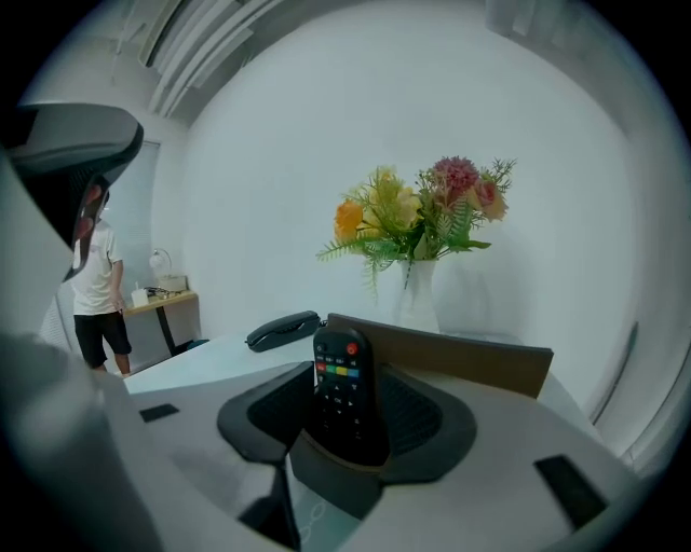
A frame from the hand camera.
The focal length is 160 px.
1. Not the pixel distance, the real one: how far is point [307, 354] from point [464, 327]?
My estimate is 42.1 centimetres.
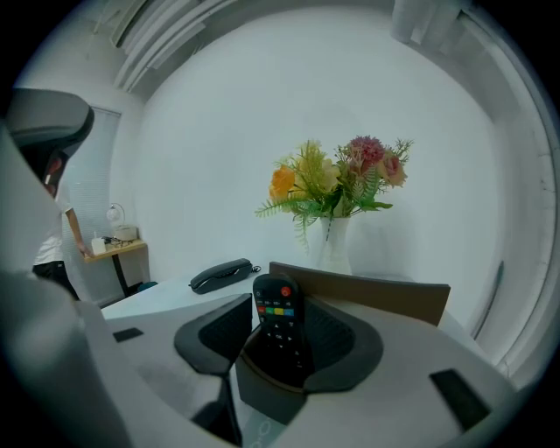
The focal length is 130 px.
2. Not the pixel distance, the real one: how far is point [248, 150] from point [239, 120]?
My estimate is 17.1 centimetres.
